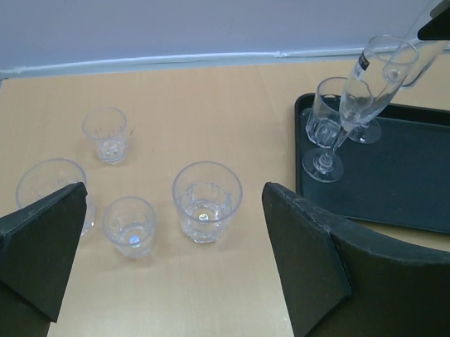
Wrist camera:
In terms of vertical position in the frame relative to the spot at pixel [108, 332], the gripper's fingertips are further up.
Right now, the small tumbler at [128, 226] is 12.1 inches from the gripper tips.
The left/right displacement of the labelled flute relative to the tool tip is 8.3 inches right.
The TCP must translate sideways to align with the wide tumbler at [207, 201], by 1.4 inches right.
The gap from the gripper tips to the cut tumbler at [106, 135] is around 14.7 inches.
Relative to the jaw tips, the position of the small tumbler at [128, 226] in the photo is lower.
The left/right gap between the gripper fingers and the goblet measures 8.7 inches right.
